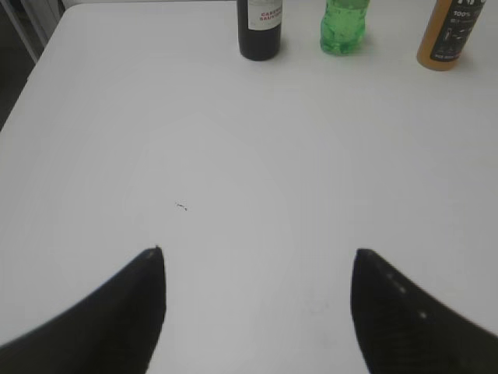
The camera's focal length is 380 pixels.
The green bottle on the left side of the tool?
nope
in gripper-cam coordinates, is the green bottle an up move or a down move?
up
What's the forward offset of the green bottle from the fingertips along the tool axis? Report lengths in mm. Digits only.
427
